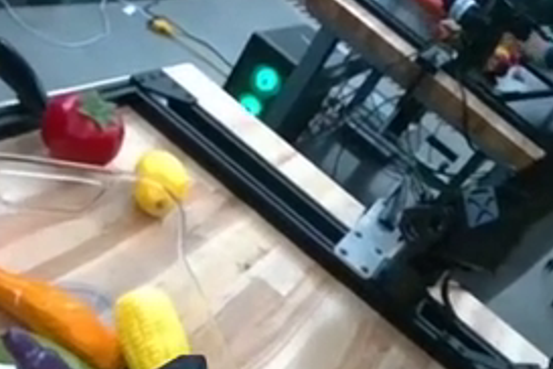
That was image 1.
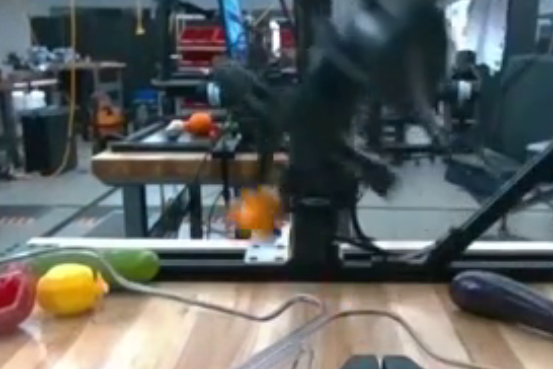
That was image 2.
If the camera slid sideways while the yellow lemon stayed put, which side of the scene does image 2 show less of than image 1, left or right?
left

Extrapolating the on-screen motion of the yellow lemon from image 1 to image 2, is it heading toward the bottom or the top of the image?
the bottom

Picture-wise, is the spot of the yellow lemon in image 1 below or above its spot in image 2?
above

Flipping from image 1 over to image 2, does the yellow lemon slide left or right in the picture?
left

